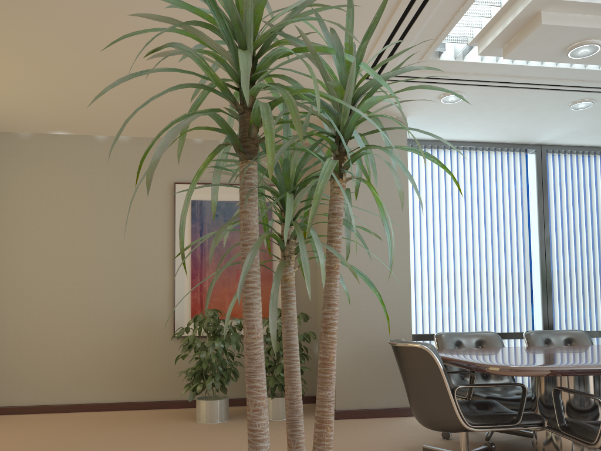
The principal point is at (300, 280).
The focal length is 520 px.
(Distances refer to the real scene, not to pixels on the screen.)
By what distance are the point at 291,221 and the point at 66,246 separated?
5010 millimetres

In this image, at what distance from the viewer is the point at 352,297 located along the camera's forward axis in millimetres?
5135

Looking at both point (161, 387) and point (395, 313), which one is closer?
point (395, 313)

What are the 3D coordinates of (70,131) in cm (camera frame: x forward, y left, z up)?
(564, 250, 163)

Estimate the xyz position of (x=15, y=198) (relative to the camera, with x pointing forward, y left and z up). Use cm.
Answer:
(561, 309, 89)

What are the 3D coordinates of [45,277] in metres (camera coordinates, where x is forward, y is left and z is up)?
(5.61, 2.76, 0.03)

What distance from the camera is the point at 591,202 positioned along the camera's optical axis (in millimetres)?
6489

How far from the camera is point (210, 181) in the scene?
5.93 meters

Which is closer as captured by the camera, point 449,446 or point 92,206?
point 449,446

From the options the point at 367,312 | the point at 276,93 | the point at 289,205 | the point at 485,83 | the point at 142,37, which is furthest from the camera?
the point at 367,312

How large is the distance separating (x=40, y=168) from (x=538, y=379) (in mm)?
5308

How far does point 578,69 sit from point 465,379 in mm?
2751

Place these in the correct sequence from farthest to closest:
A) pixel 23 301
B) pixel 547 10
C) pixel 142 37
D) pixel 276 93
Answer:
pixel 23 301 > pixel 142 37 > pixel 547 10 > pixel 276 93

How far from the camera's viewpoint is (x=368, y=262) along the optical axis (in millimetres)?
5182

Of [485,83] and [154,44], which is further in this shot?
[485,83]

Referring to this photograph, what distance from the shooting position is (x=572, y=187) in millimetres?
6464

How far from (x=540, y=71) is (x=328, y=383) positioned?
13.7 ft

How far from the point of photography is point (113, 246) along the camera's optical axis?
573 cm

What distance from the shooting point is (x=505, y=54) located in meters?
3.73

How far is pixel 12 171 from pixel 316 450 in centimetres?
564

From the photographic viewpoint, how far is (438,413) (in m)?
3.04

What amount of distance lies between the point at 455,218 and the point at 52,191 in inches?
181

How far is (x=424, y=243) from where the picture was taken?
6.08 metres
